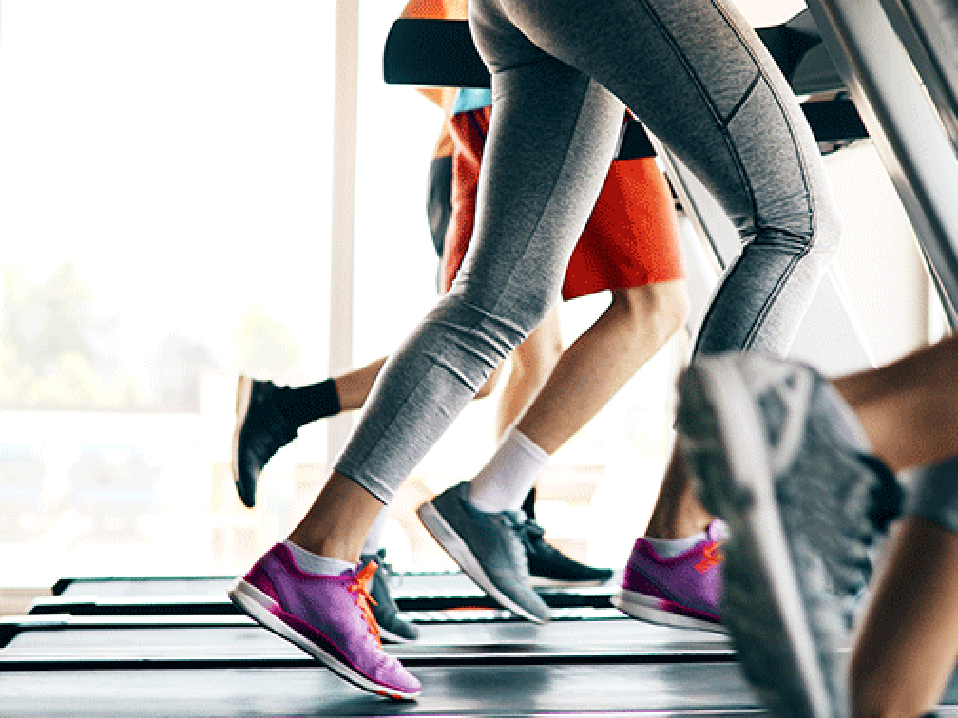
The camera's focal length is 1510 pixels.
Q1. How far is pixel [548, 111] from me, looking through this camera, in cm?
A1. Close to 173 cm.

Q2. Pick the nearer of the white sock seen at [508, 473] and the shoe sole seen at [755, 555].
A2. The shoe sole sits closer.

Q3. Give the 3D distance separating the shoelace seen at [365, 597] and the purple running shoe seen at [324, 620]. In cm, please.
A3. Roughly 11 cm.

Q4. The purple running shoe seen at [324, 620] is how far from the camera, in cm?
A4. Estimated at 156 cm.

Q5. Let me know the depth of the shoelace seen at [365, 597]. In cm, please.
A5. The camera is 166 cm from the shoelace seen at [365, 597].

